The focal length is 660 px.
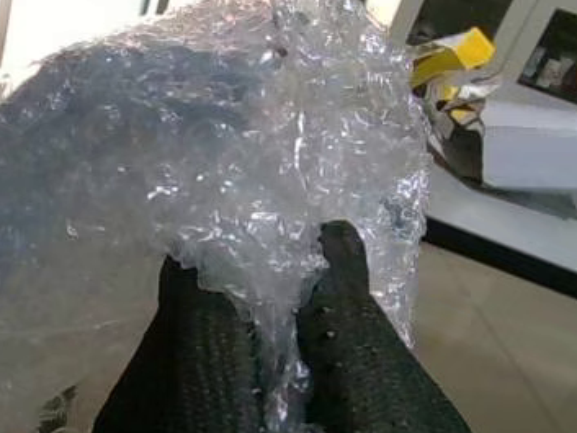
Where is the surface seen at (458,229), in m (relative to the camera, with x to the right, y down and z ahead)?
(0.117, 0.010, 0.477)

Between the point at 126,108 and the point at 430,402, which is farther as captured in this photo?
the point at 126,108

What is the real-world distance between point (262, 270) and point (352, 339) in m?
0.016

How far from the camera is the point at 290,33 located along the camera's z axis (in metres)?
0.113

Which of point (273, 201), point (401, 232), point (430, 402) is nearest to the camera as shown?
point (430, 402)

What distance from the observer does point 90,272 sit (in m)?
0.104

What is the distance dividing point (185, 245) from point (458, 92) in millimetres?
554

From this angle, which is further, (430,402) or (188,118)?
(188,118)

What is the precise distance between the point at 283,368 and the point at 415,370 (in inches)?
0.55

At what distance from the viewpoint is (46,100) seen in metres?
0.108

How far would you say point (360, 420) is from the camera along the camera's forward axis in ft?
0.205

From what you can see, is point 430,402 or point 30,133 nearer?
point 430,402

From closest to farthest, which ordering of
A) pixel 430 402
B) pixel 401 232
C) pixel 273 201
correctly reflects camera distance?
1. pixel 430 402
2. pixel 273 201
3. pixel 401 232

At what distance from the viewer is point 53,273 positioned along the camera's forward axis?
108mm

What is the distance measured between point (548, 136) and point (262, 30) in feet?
1.619

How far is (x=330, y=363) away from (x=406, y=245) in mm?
55

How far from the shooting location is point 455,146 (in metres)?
0.585

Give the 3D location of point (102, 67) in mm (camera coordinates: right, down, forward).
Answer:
(-30, -24, 103)

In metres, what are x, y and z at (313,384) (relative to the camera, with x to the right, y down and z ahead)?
(0.002, 0.018, 0.070)

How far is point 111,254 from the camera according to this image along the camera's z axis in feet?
0.332

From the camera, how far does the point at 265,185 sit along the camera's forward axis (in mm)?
96

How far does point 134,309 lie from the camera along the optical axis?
0.335ft
